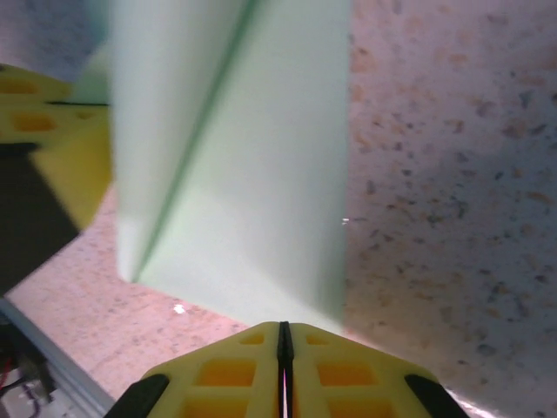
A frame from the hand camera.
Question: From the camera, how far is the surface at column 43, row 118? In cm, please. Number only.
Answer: 9.7

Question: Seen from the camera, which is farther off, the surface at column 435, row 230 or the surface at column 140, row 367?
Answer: surface at column 140, row 367

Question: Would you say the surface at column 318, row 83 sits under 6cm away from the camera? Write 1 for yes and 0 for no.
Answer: 0

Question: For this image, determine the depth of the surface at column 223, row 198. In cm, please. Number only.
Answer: 10.9

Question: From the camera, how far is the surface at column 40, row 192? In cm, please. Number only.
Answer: 9.1

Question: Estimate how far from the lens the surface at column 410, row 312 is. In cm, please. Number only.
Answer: 8.4

